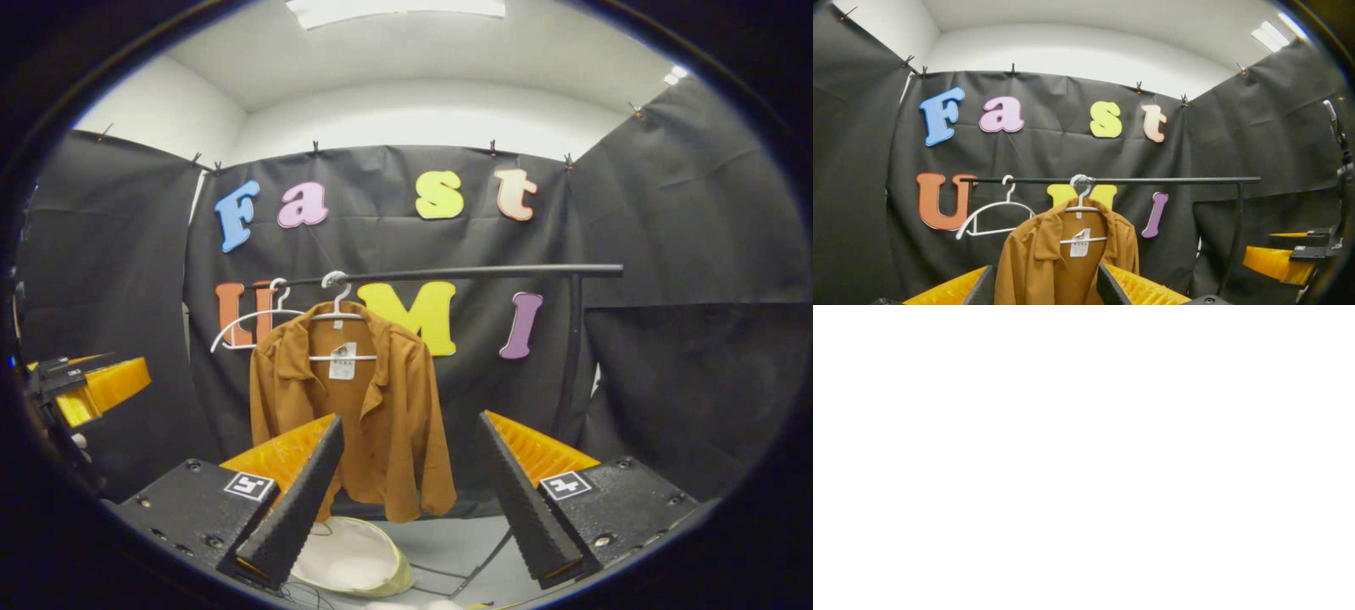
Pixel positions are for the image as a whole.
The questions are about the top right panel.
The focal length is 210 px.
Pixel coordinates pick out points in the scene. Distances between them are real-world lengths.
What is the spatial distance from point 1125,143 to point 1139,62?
1.017 metres

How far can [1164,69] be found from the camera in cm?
159.4

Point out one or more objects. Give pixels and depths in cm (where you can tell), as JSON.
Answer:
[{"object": "empty white hanger", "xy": [991, 216]}, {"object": "white tag", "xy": [1079, 243], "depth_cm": 47.2}, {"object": "black rail", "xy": [1113, 179], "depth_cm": 46.8}]

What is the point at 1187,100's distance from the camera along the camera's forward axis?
120.3cm

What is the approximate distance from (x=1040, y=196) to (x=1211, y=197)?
91.9 centimetres

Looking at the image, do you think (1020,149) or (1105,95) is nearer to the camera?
(1020,149)

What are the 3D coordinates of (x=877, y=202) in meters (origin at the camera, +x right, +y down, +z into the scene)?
(-0.847, 0.204, 0.511)

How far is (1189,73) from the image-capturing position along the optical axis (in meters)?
1.649

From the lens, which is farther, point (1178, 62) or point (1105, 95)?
point (1178, 62)

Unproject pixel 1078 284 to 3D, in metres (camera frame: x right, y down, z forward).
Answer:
(0.003, 0.394, 0.449)

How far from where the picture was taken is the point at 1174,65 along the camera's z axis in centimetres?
163.3

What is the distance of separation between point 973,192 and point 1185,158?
1081 mm

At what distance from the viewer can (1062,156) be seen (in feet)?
3.040

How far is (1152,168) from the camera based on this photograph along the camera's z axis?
1026mm

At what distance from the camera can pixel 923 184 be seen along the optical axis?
2.275ft

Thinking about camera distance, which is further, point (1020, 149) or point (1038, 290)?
point (1020, 149)

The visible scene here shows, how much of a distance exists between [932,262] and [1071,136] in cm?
93.8

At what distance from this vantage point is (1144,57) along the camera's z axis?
5.289ft
